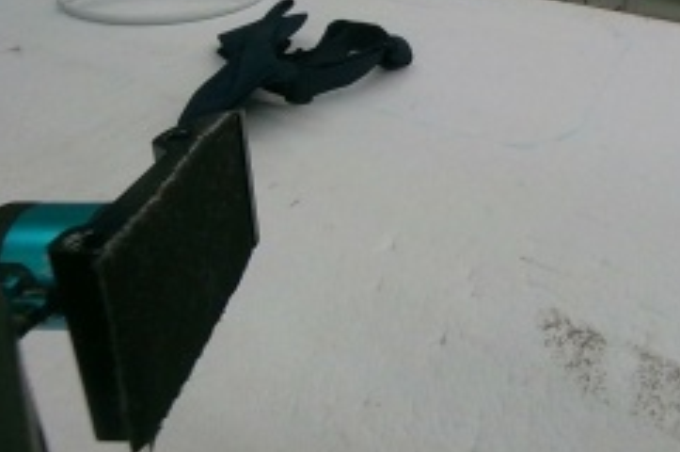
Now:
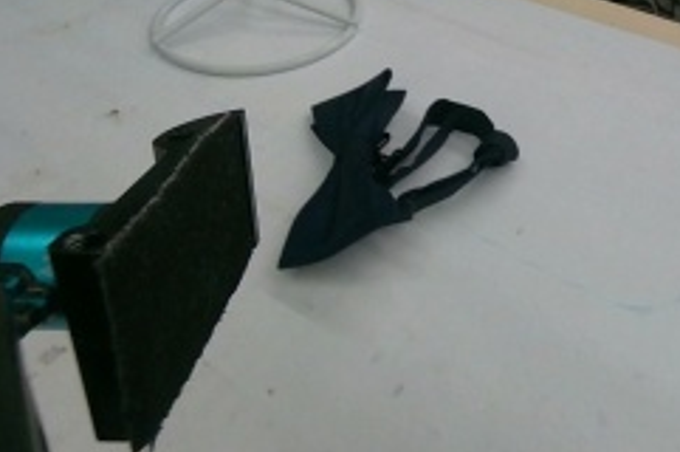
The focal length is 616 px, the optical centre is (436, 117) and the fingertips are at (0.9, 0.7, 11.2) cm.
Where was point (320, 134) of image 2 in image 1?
[224, 53]
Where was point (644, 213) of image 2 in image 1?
[527, 91]
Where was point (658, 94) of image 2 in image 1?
[540, 26]
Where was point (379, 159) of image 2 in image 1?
[280, 57]
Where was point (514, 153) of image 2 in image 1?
[409, 58]
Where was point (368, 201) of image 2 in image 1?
[263, 71]
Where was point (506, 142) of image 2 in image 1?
[401, 46]
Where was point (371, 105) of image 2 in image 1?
[273, 23]
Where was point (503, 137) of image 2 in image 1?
[398, 41]
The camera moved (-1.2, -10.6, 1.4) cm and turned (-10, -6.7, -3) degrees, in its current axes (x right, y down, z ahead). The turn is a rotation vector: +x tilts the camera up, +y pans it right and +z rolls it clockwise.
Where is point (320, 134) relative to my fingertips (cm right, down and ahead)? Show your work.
Match in image 1: (224, 53)
Lens distortion: small
With the camera's turn undone = (224, 53) rotated by (10, 6.7, 3) degrees = (302, -64)
Parallax in y = -64 − 134 = -198 px
Pixels from centre = -64 − 117 = -181 px
Depth = (focal length × move down − pixels from centre × move ahead) / parallax = (616 × (-10.6) − (-181) × 1.4) / (-198) = (-6529.6 − (-253.4)) / (-198) = -6276.2 / (-198) = 31.7 cm
Right of the camera = (x − centre x) × depth / focal length = (320 − 436) × 31.7 / 616 = -6.0 cm
Down from the camera = (y − centre y) × depth / focal length = (134 − 117) × 31.7 / 616 = 0.9 cm
Offset = (right, down, depth) − fingertips = (-6.0, 0.9, 31.7) − (0.9, 0.7, 11.2) = (-6.9, 0.2, 20.5) cm
Between the fingers? no
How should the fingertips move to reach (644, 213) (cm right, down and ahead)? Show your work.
Match in image 1: (527, 91)
Lens distortion: small
With the camera's turn undone = (527, 91) rotated by (10, 6.7, 3) degrees = (610, -14)
Parallax in y = -14 − 213 = -227 px
Pixels from centre = -14 − 117 = -131 px
Depth = (focal length × move down − pixels from centre × move ahead) / parallax = (616 × (-10.6) − (-131) × 1.4) / (-227) = (-6529.6 − (-183.4)) / (-227) = -6346.2 / (-227) = 28.0 cm
Right of the camera = (x − centre x) × depth / focal length = (644 − 436) × 28.0 / 616 = 9.5 cm
Down from the camera = (y − centre y) × depth / focal length = (213 − 117) × 28.0 / 616 = 4.4 cm
Offset = (right, down, depth) − fingertips = (9.5, 4.4, 28.0) − (0.9, 0.7, 11.2) = (8.6, 3.7, 16.8) cm
Between the fingers? no
